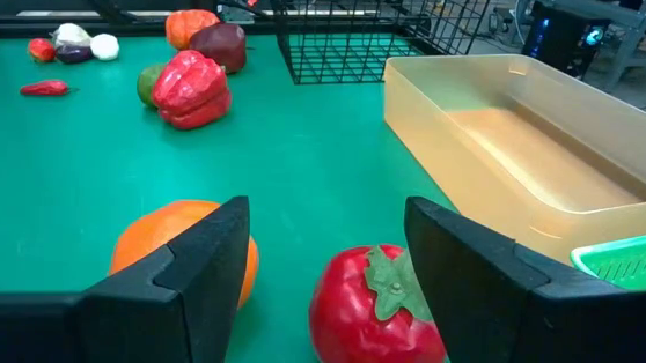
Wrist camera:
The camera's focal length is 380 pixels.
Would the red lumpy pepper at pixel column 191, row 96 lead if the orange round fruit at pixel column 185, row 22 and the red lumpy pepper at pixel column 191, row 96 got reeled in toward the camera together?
Yes

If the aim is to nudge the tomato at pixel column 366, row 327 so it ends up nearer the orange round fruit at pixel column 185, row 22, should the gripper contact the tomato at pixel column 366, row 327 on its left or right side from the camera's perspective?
Right

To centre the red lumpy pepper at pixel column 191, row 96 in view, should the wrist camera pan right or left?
Left

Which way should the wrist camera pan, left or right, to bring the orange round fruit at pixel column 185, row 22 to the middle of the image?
Left

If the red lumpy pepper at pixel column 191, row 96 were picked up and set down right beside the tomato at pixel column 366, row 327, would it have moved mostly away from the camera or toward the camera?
Toward the camera

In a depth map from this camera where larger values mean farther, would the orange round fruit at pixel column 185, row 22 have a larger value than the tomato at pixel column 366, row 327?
Yes

